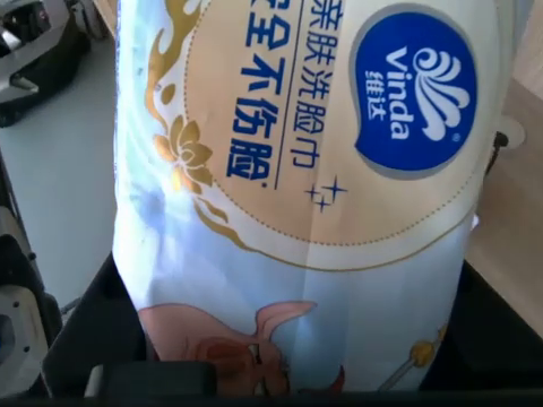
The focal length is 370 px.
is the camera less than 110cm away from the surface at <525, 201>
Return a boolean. True
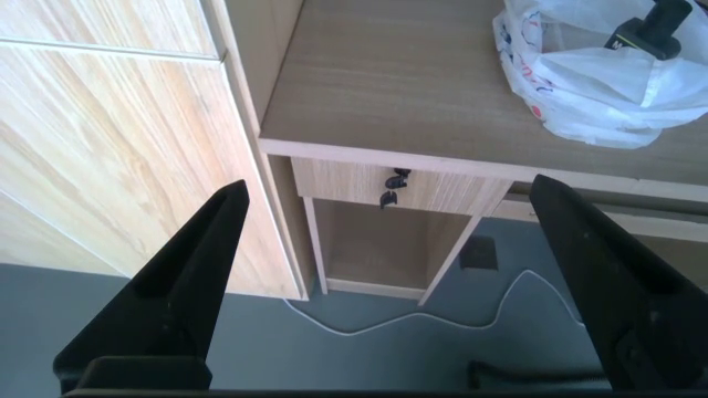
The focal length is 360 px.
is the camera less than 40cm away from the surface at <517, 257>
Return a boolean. False
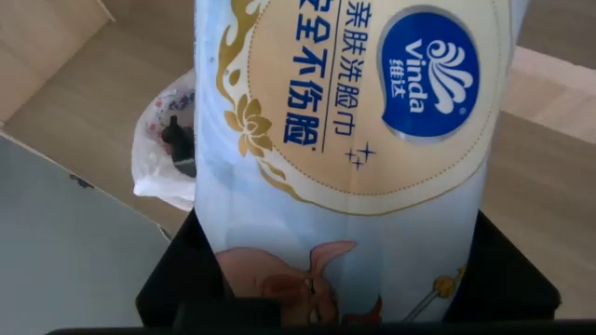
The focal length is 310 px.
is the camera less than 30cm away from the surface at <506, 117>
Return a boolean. False
